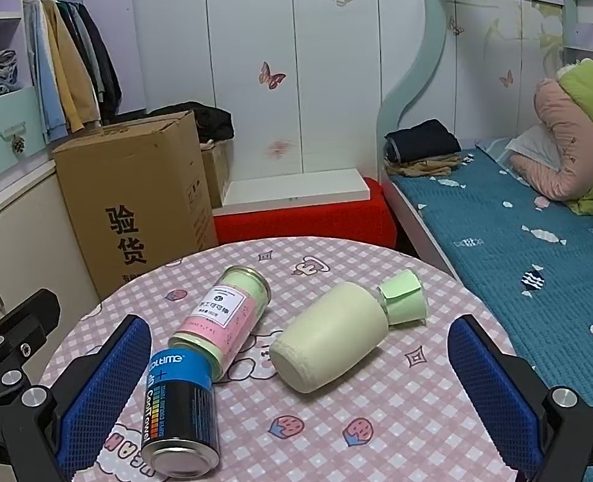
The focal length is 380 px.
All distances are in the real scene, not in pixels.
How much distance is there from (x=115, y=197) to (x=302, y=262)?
2.774 feet

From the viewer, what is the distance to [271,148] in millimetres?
1857

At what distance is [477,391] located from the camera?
0.301 ft

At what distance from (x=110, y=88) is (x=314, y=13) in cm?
101.1

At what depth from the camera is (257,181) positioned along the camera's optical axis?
6.138 feet

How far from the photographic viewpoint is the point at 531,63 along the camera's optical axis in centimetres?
161.3

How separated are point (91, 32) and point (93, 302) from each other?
1.184 meters

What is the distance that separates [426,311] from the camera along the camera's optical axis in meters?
0.418

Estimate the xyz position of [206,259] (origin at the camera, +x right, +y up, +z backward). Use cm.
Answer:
(-15.2, -3.2, -62.6)

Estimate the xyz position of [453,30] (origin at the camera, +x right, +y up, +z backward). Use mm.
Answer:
(795, 1046, -1551)

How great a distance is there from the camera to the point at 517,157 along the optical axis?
150.3 centimetres

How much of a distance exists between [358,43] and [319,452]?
1750 millimetres

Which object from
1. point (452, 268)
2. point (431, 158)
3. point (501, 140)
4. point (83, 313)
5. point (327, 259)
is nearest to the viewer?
point (327, 259)

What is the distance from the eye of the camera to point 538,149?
1.377 meters

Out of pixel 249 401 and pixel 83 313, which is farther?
pixel 83 313

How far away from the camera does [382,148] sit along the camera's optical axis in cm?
181.9

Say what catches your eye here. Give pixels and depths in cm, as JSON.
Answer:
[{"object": "teal mattress", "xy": [574, 259], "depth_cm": 94.4}, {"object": "pale green cup", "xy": [339, 341], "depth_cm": 35.2}]

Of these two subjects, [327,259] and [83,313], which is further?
[83,313]
